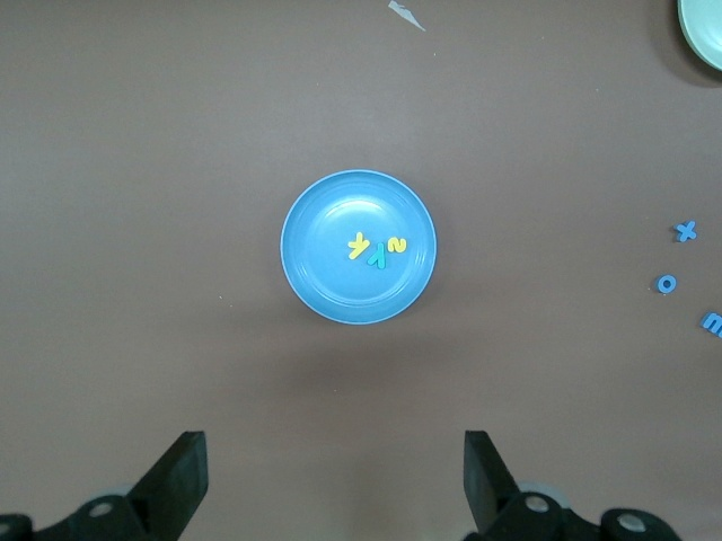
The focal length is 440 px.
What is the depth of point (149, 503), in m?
0.114
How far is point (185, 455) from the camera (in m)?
0.132
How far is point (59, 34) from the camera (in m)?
0.528
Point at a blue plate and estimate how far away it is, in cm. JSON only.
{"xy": [326, 254], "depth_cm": 57.3}
